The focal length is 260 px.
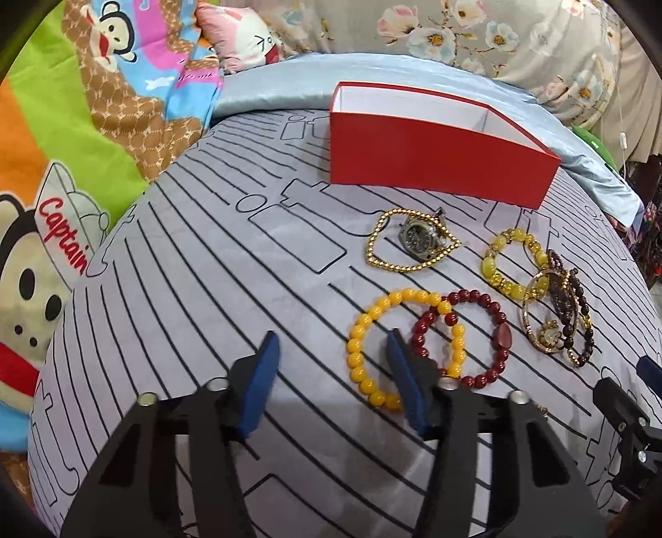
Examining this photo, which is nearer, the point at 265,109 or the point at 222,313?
the point at 222,313

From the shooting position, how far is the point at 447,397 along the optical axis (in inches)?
2.67

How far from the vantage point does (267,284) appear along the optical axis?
0.147 m

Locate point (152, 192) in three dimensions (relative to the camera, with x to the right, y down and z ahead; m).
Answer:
(-0.195, -0.083, 0.218)

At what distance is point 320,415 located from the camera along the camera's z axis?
0.102 meters

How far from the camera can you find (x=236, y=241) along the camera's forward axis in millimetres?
169

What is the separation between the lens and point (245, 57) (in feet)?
2.040

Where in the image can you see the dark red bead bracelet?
(504, 337)

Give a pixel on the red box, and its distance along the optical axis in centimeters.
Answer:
[435, 162], 18.7 centimeters

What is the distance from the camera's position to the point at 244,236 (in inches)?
6.76

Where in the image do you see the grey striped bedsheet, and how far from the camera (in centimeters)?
(207, 248), 16.5 centimeters

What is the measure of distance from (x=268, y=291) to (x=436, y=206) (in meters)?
0.149

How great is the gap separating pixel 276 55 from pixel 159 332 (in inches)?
44.91

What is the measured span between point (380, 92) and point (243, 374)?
36.1 centimetres

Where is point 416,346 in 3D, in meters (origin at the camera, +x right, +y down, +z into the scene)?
(0.043, 0.039, 0.121)

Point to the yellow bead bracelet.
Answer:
[372, 344]

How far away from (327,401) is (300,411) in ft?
0.045

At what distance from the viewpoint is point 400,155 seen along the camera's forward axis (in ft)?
0.616

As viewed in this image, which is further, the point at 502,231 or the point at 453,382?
the point at 502,231

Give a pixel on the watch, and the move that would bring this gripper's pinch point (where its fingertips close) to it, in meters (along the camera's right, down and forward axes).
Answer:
(418, 240), offset (0.057, -0.053, 0.029)

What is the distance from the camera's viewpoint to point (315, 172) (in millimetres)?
228

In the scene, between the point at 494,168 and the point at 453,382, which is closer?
the point at 453,382
